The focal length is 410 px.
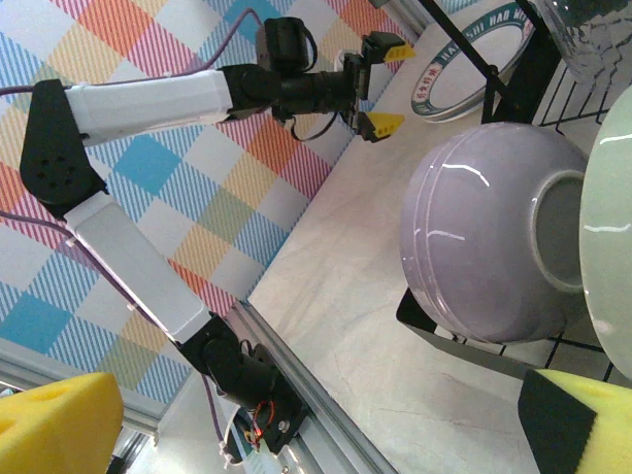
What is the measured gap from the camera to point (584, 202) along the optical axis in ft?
0.54

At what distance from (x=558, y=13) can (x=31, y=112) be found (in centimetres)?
48.8

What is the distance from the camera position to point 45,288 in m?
0.71

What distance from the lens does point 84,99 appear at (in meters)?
0.42

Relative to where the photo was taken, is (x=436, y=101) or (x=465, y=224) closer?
(x=465, y=224)

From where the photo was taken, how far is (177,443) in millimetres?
698

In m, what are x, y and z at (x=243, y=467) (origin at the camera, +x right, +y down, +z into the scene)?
(-0.093, 0.298, 0.517)

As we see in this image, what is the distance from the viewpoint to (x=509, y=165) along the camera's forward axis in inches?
9.18

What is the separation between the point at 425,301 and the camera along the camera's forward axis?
0.877 ft

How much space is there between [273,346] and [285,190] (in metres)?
0.36

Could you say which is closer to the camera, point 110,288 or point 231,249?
point 110,288

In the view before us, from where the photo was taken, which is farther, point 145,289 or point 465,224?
point 145,289

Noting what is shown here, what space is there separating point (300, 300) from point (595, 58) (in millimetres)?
471

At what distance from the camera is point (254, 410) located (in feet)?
1.74

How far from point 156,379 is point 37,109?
1.942ft

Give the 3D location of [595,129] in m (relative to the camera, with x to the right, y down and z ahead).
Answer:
(0.247, -0.095, 0.357)

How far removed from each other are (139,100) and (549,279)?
1.413 feet

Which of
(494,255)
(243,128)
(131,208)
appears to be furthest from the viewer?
(243,128)

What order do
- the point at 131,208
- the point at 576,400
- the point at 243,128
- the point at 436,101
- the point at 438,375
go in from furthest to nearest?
the point at 243,128, the point at 131,208, the point at 436,101, the point at 438,375, the point at 576,400

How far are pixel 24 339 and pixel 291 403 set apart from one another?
53.1 centimetres

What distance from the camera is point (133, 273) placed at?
0.45 meters

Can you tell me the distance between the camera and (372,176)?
2.251 feet

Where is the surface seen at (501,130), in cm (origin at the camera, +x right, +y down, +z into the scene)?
(11.6, -6.7, 25.3)
